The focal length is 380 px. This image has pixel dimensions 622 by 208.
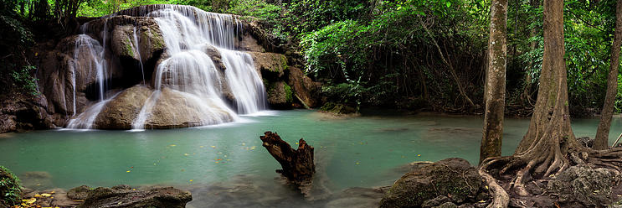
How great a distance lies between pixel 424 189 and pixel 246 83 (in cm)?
1209

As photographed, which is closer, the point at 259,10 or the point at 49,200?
the point at 49,200

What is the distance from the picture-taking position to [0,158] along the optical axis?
6853mm

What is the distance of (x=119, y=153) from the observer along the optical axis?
25.3ft

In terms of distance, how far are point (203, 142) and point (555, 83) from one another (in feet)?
23.0

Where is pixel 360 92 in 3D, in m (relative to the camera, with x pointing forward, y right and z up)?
(15.62, 1.96, 0.45)

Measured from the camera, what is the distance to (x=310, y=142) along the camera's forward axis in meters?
9.27

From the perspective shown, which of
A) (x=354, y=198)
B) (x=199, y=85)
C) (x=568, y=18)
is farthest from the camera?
(x=199, y=85)

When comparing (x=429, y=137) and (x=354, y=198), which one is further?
(x=429, y=137)

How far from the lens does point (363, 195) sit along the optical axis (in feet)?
17.2

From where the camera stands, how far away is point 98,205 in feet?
12.3

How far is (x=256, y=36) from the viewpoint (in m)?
18.5

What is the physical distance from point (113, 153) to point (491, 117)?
22.7 feet

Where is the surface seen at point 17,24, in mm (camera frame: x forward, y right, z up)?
(9833, -7792, 2105)

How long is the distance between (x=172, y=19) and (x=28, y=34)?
5108mm

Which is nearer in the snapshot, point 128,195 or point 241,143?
point 128,195

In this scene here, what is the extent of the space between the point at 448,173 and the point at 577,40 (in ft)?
20.3

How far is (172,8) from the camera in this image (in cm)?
1565

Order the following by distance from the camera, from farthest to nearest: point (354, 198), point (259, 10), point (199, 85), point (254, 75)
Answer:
point (259, 10) > point (254, 75) > point (199, 85) > point (354, 198)

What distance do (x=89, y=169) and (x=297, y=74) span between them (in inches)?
485

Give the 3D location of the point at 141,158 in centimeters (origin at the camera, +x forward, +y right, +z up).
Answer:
(728, -330, -105)

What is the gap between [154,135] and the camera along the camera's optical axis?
977cm

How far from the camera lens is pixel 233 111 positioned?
1400cm
